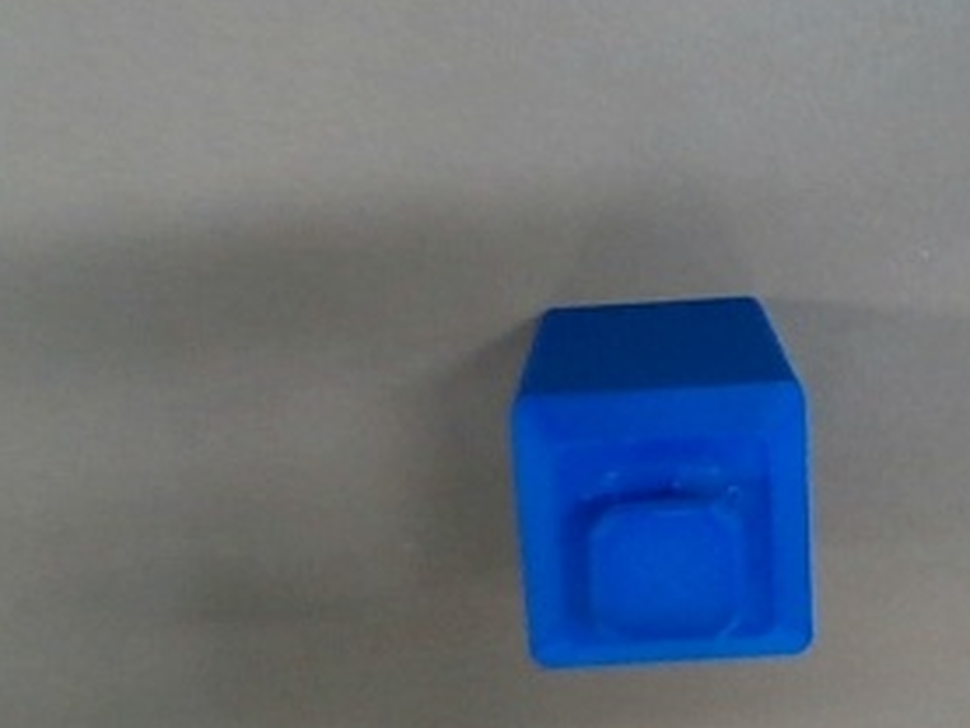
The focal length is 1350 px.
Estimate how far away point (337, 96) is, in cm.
26.2
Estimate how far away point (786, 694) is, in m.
0.287
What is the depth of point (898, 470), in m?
0.276
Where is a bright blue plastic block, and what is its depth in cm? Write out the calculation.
Pixel: (660, 407)
Endpoints: (515, 490), (805, 473)
Apparent size = sqrt((805 - 515)**2 + (490 - 473)**2) = 290 px
Real size ~ 4.5 cm
Depth = focal length * real size / apparent size = 1350 * 4.5 / 290 = 20.9 cm
